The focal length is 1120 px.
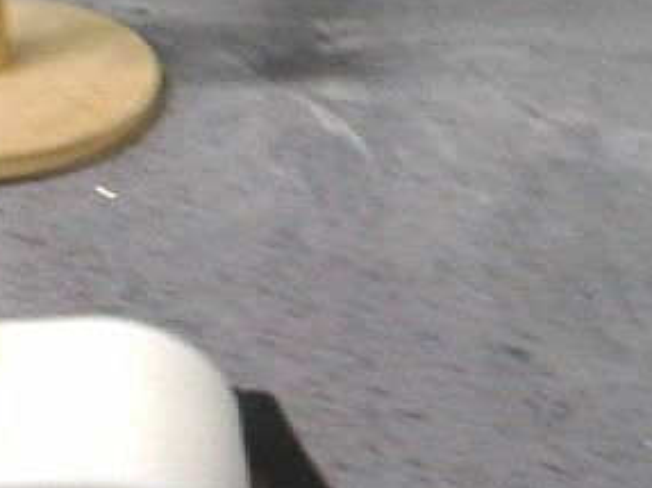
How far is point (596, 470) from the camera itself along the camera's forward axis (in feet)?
0.832

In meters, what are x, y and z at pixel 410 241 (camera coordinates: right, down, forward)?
(0.024, -0.001, 0.327)

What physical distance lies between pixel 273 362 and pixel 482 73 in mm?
195

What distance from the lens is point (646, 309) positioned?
30.7 centimetres

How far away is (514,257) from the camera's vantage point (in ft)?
1.063

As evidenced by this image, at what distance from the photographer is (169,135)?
374 millimetres

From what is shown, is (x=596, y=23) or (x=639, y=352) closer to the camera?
(x=639, y=352)

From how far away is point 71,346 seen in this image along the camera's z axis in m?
0.086

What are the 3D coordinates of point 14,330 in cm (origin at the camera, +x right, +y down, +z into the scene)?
(-2.5, 0.7, 8.7)

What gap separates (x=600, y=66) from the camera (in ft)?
1.455

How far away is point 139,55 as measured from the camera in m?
0.399

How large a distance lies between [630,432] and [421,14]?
0.260 m

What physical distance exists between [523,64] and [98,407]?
1.251 feet

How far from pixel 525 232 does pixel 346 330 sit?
2.92 inches

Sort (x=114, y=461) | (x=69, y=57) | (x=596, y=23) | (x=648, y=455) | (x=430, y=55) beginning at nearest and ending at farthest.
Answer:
(x=114, y=461) → (x=648, y=455) → (x=69, y=57) → (x=430, y=55) → (x=596, y=23)

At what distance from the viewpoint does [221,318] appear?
0.949 ft

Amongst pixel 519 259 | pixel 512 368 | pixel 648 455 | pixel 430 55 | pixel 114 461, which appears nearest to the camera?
pixel 114 461

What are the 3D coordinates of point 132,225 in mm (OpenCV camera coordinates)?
(-56, -5, 324)

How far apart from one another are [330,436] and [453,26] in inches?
10.29

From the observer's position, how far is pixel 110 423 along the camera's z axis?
8.0 cm

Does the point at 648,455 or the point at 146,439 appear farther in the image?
the point at 648,455

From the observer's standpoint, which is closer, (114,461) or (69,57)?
(114,461)
